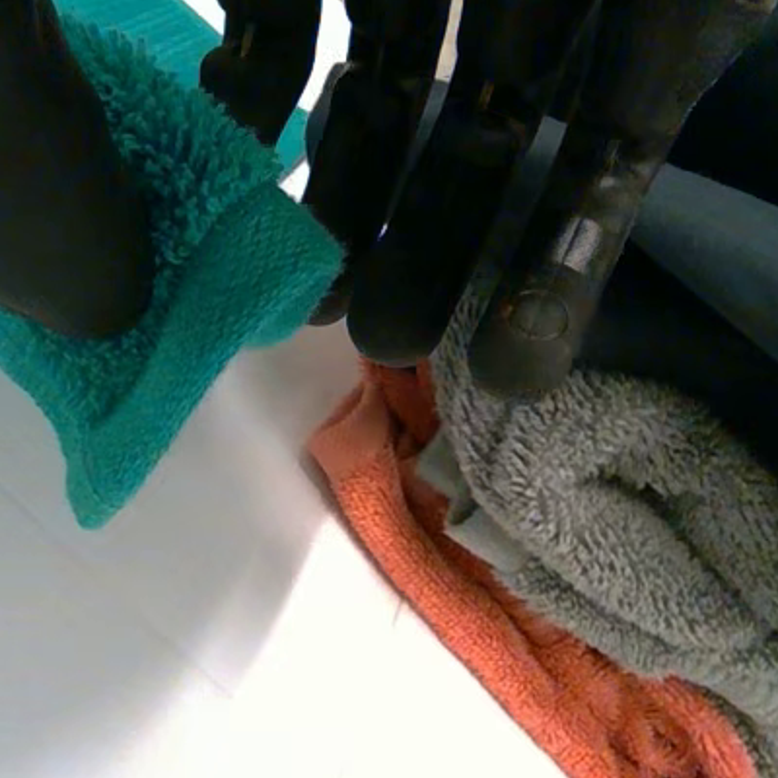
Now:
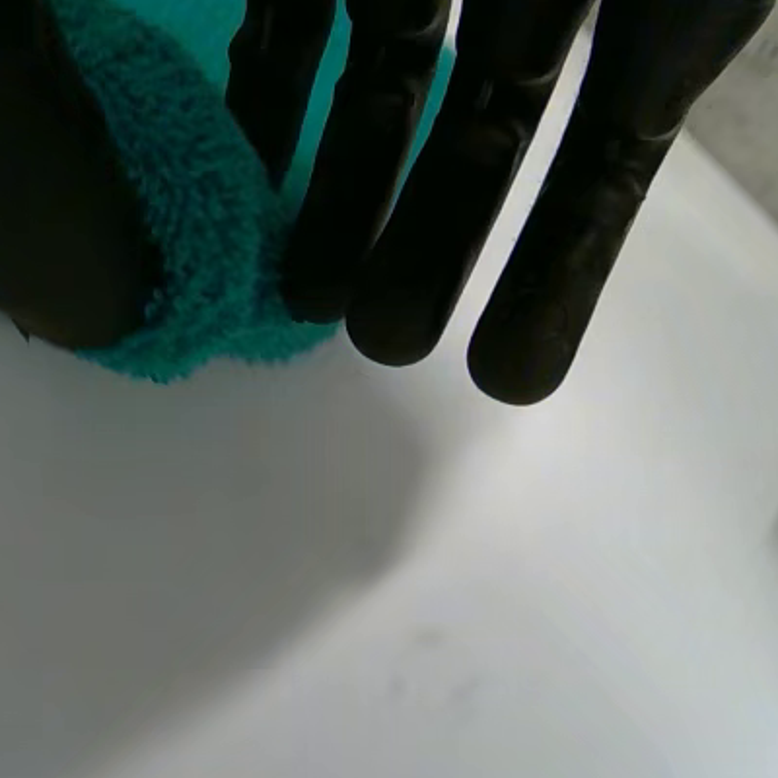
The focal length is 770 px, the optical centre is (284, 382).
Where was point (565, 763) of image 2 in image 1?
out of view
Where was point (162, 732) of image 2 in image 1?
out of view
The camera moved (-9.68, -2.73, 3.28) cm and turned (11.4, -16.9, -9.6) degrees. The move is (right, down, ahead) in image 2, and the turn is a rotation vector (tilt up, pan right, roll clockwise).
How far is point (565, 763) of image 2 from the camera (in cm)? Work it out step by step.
Match in image 1: out of view, so can't triangulate
Depth ≈ 13.8 cm
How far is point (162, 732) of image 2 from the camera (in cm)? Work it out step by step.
Match in image 1: out of view, so can't triangulate
Depth ≈ 10.4 cm
